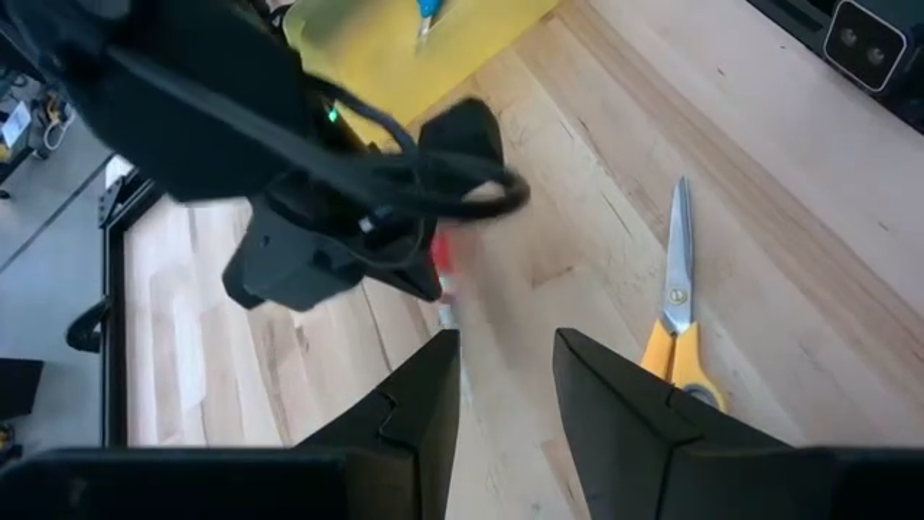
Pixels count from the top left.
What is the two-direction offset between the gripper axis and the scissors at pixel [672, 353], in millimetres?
Right by 111 mm and down by 88 mm
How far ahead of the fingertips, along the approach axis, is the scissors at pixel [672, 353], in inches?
About 5.7 in
